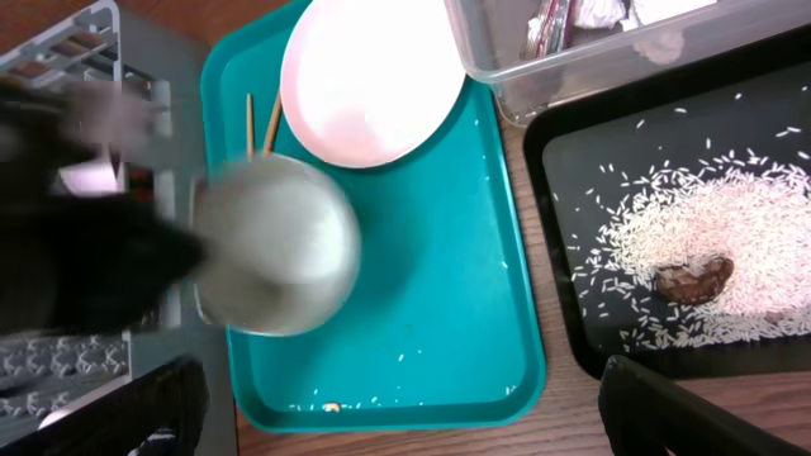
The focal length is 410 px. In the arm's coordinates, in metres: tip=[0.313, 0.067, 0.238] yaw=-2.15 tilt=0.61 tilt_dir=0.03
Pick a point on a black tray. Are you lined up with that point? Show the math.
Black tray: at (762, 70)
Spot straight below the gripper: (518, 290)
Offset right in the picture ≈ 0.153 m
Offset up in the picture ≈ 0.146 m
Picture right, in the arm's axes = (cos(yaw), sin(yaw)) = (cos(-2.15), sin(-2.15)) = (-0.547, -0.837)
Picture up, in the arm's axes = (-sin(yaw), cos(yaw)) = (0.837, -0.547)
Move = offset right × picture right + offset up × picture up = 0.153 × (-0.547, -0.837) + 0.146 × (0.837, -0.547) = (0.039, -0.208) m
Goal = tip + move = (0.313, 0.067) + (0.039, -0.208) = (0.352, -0.141) m
Length of the move = √(0.039² + (-0.208)²) = 0.212 m
Lined up (within 0.02 m)? 0.212 ≥ 0.02, so no
